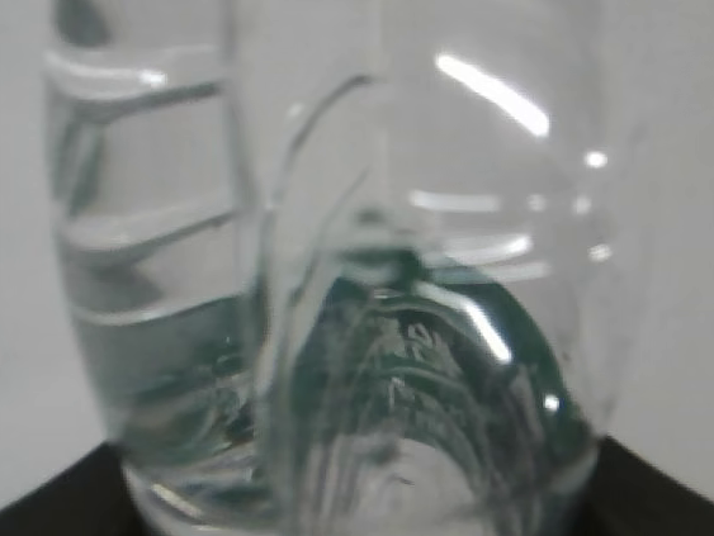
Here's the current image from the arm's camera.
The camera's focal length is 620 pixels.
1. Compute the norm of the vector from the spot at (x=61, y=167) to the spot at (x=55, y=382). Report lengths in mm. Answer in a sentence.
The actual distance between the spot at (x=61, y=167) and the spot at (x=55, y=382) is close to 110mm.
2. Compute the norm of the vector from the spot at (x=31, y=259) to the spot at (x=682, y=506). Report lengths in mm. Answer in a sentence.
The actual distance between the spot at (x=31, y=259) and the spot at (x=682, y=506) is close to 300mm.
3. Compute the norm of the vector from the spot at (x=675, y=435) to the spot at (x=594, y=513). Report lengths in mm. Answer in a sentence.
The actual distance between the spot at (x=675, y=435) and the spot at (x=594, y=513) is close to 284mm.
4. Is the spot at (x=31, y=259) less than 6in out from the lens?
no
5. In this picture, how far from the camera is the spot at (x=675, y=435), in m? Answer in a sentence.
From the viewpoint of this photo, the spot at (x=675, y=435) is 0.315m away.
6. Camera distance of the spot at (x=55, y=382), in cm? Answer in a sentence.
Relative to the camera, the spot at (x=55, y=382) sits at a depth of 32.5cm.
